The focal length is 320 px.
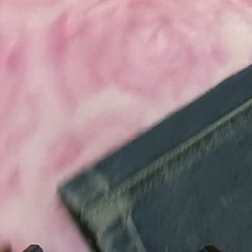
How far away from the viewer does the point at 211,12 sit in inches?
8.90

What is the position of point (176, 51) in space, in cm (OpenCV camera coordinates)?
(3.4, -5.1, 21.2)

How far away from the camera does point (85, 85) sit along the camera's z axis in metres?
0.20

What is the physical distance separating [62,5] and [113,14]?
36 millimetres

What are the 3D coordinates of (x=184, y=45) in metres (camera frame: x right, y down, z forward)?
(0.039, -0.056, 0.215)

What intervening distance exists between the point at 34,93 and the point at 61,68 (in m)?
0.02

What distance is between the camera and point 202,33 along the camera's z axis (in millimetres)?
220

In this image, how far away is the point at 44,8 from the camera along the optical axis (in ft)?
0.68

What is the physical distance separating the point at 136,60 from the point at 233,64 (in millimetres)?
70

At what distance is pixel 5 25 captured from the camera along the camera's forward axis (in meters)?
0.20

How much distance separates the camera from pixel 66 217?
17.7cm

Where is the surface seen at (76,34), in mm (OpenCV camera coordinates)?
(-32, -62, 206)

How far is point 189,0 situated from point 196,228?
0.16 m

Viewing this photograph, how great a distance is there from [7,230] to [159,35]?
158 millimetres

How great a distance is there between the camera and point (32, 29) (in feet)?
0.67

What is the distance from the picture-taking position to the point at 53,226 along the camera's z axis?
175mm

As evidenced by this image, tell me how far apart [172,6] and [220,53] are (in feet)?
0.16

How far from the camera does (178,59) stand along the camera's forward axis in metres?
0.21
